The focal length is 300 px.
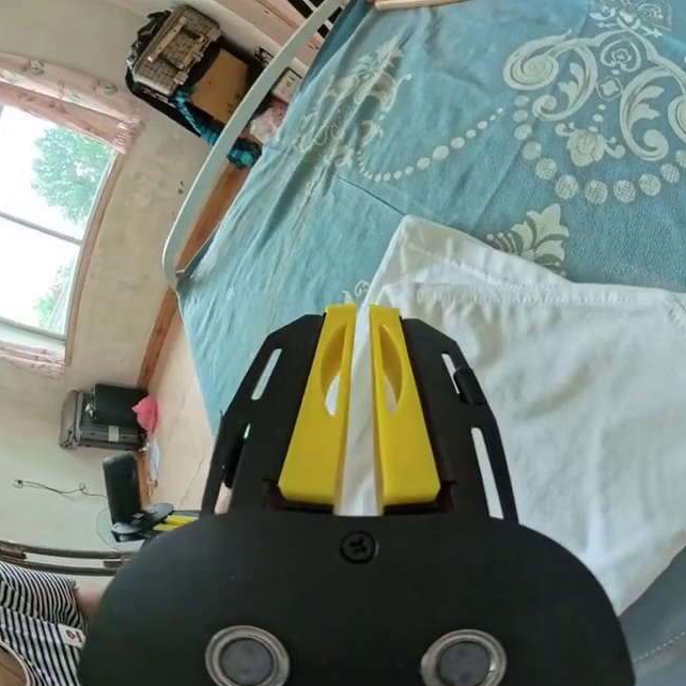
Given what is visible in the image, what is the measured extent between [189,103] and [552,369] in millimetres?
2836

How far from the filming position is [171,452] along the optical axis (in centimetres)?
297.6

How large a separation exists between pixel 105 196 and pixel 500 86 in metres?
3.803

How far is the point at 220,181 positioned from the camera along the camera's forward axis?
9.315 feet

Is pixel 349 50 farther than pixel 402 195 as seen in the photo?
Yes

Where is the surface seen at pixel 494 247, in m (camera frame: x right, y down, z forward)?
(0.152, -0.094, 0.266)

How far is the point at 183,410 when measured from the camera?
9.233 ft

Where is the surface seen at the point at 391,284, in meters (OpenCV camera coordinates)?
(0.051, -0.062, 0.310)

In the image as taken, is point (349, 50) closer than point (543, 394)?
No

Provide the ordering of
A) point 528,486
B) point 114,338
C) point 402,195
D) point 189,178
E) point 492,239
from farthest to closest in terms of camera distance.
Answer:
point 114,338 → point 189,178 → point 402,195 → point 492,239 → point 528,486

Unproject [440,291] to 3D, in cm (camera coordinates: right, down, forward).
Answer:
(9.2, -4.8, 26.9)

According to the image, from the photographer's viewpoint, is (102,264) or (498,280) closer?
(498,280)

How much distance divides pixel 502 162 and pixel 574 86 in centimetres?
14.9

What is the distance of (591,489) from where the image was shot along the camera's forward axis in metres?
0.169

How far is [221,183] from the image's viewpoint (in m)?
2.901

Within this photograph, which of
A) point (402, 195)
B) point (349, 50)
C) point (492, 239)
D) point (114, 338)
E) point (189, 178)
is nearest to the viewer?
point (492, 239)

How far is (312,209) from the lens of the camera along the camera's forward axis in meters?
0.501

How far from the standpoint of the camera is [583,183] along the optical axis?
0.661 feet

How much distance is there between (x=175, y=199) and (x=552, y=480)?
383.9cm

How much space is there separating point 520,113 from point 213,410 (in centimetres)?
74.8

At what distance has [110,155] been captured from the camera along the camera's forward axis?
2.236m

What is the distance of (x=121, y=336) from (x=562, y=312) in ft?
15.287

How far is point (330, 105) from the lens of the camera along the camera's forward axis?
0.540 m
